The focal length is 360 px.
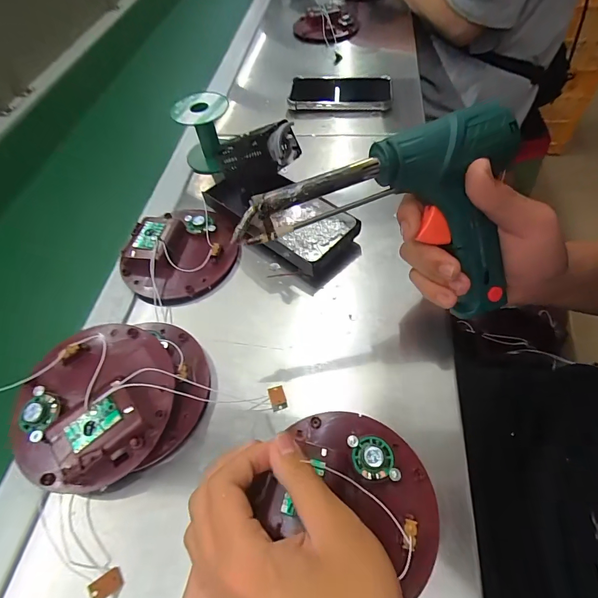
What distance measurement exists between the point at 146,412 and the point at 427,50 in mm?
840

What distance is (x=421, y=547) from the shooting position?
220 mm

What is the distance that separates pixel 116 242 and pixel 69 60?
74.7 cm

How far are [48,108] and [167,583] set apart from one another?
3.740 feet

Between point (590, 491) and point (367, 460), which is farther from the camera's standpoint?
point (590, 491)

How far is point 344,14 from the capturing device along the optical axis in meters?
0.70

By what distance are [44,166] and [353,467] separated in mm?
1214

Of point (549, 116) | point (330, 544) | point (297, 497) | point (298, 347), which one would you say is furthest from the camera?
point (549, 116)

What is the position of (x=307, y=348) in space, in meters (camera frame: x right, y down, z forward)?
(0.011, 0.063, 0.463)

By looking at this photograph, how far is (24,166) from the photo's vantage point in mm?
1005

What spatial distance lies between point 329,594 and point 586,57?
1.69 m

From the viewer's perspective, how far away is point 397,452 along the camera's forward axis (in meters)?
0.25

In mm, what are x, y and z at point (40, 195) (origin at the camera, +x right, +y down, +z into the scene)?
(-767, -307, 1069)

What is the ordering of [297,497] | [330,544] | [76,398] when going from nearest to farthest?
1. [330,544]
2. [297,497]
3. [76,398]

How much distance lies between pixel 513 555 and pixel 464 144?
330 mm

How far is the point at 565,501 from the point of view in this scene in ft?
0.98

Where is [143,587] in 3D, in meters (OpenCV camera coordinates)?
(-0.099, 0.184, 0.230)

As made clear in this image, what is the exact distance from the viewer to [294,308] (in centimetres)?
47.3

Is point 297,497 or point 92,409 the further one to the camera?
point 92,409

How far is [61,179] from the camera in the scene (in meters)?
1.08

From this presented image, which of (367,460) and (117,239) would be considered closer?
(367,460)

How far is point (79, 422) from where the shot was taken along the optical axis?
0.25 m

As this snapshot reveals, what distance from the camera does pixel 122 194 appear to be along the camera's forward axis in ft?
3.96
